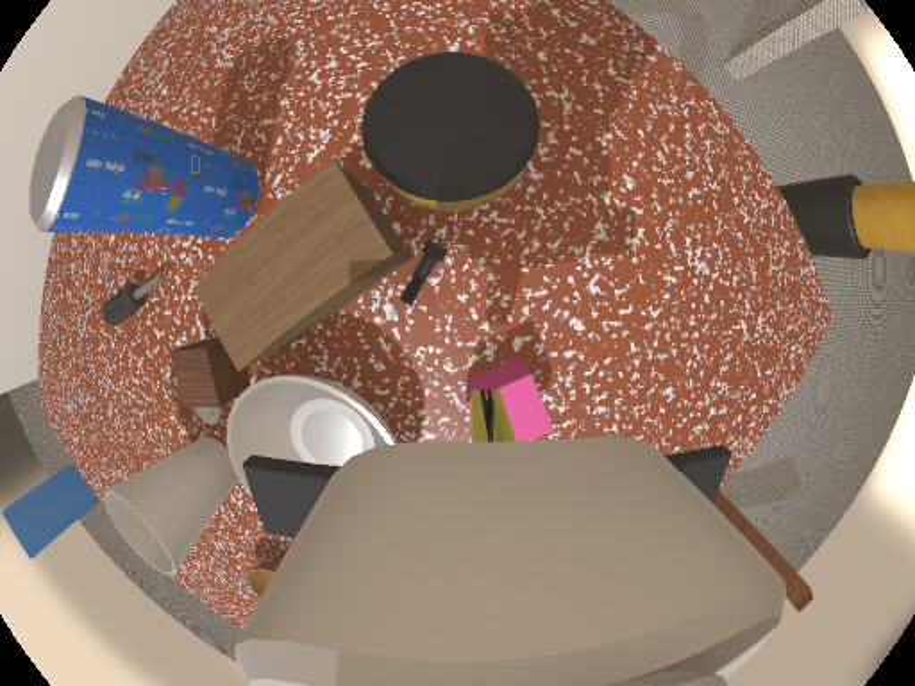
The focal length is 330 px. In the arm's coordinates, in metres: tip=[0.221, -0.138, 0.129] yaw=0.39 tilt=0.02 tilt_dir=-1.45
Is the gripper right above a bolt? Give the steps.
Bolt: pixel (424, 270)
Going straight down, the gripper lands at: (478, 370)
Offset right in the picture ≈ -0.029 m
Offset up in the picture ≈ 0.056 m
Picture right, in the arm's axes = (cos(yaw), sin(yaw)) = (cos(0.39), sin(0.39)) = (0.925, 0.380)
Picture up, in the arm's axes = (-sin(yaw), cos(yaw)) = (-0.380, 0.925)
Move = offset right · picture right + offset up · picture up = -0.029 · (0.925, 0.380) + 0.056 · (-0.380, 0.925) = (-0.048, 0.041) m
Goal = tip + move = (0.221, -0.138) + (-0.048, 0.041) = (0.173, -0.097) m
Length of the move = √((-0.048)² + 0.041²) = 0.063 m
Lined up (within 0.02 m)? 0.063 ≥ 0.02, so no
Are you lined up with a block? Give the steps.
Block: pixel (515, 397)
Going straight down, the gripper lands at: (478, 370)
Offset right in the picture ≈ 0.016 m
Offset up in the picture ≈ -0.003 m
Picture right, in the arm's axes = (cos(yaw), sin(yaw)) = (cos(0.39), sin(0.39)) = (0.925, 0.380)
Picture up, in the arm's axes = (-sin(yaw), cos(yaw)) = (-0.380, 0.925)
Move = offset right · picture right + offset up · picture up = 0.016 · (0.925, 0.380) + (-0.003) · (-0.380, 0.925) = (0.016, 0.003) m
Goal = tip + move = (0.221, -0.138) + (0.016, 0.003) = (0.237, -0.135) m
Length of the move = √(0.016² + 0.003²) = 0.016 m
Lined up (within 0.02 m)? 0.016 < 0.02, so yes
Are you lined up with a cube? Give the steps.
Cube: pixel (208, 374)
Going straight down, the gripper lands at: (478, 370)
Offset right in the picture ≈ -0.155 m
Offset up in the picture ≈ 0.006 m
Picture right, in the arm's axes = (cos(yaw), sin(yaw)) = (cos(0.39), sin(0.39)) = (0.925, 0.380)
Picture up, in the arm's axes = (-sin(yaw), cos(yaw)) = (-0.380, 0.925)
Move = offset right · picture right + offset up · picture up = -0.155 · (0.925, 0.380) + 0.006 · (-0.380, 0.925) = (-0.146, -0.053) m
Goal = tip + move = (0.221, -0.138) + (-0.146, -0.053) = (0.075, -0.191) m
Length of the move = √((-0.146)² + (-0.053)²) = 0.155 m
Lined up (within 0.02 m)? 0.155 ≥ 0.02, so no
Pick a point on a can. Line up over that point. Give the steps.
Can: pixel (451, 131)
Going straight down, the gripper lands at: (478, 370)
Offset right in the picture ≈ -0.014 m
Offset up in the picture ≈ 0.121 m
Picture right, in the arm's axes = (cos(yaw), sin(yaw)) = (cos(0.39), sin(0.39)) = (0.925, 0.380)
Picture up, in the arm's axes = (-sin(yaw), cos(yaw)) = (-0.380, 0.925)
Move = offset right · picture right + offset up · picture up = -0.014 · (0.925, 0.380) + 0.121 · (-0.380, 0.925) = (-0.059, 0.107) m
Goal = tip + move = (0.221, -0.138) + (-0.059, 0.107) = (0.162, -0.031) m
Length of the move = √((-0.059)² + 0.107²) = 0.122 m
Lined up before moving (within 0.02 m)? 0.122 ≥ 0.02, so no
